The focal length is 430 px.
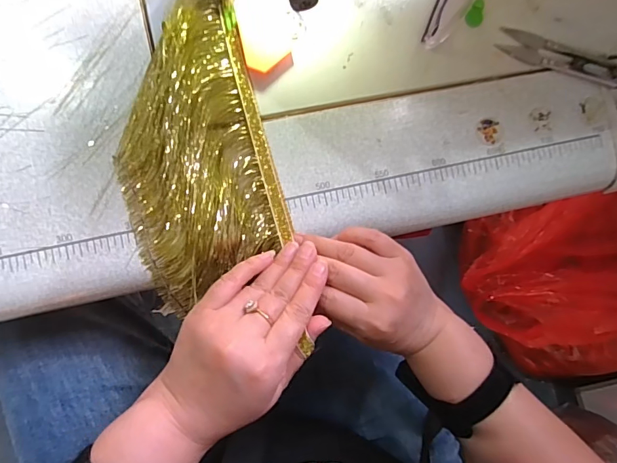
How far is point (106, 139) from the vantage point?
333mm

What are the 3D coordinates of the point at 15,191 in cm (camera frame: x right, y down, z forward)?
(-21.9, -3.0, 32.2)

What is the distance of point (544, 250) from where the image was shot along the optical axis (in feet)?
2.860

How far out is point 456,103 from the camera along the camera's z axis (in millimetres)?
373

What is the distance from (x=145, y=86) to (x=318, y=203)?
164 mm

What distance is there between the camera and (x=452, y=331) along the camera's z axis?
350 millimetres

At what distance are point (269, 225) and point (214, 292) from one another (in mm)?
78

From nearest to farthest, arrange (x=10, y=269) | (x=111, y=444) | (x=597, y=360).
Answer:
(x=111, y=444) < (x=10, y=269) < (x=597, y=360)

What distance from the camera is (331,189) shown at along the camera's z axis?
13.94 inches

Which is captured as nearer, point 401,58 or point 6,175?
point 6,175

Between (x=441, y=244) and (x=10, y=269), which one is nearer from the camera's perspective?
(x=10, y=269)

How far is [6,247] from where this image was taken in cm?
32.1

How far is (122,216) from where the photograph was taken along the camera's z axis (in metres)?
0.331

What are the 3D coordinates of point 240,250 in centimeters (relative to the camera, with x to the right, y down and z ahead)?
(-5.3, 1.5, 34.1)

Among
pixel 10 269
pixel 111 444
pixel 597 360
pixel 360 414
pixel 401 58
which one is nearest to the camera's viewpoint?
pixel 111 444

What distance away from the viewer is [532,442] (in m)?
0.334

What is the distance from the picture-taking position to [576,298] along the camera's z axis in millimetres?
822

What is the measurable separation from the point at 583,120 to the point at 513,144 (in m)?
0.071

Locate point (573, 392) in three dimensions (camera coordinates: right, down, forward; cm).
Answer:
(63.1, 38.4, 103.8)

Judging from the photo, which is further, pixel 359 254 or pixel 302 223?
pixel 302 223

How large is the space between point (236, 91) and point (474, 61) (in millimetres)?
207

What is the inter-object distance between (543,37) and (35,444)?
2.003 ft

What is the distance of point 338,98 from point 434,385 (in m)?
0.247
